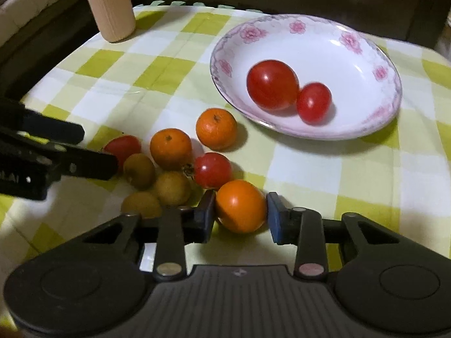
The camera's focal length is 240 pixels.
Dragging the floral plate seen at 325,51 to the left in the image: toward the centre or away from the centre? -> toward the centre
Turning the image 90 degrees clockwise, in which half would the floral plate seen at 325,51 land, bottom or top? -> bottom
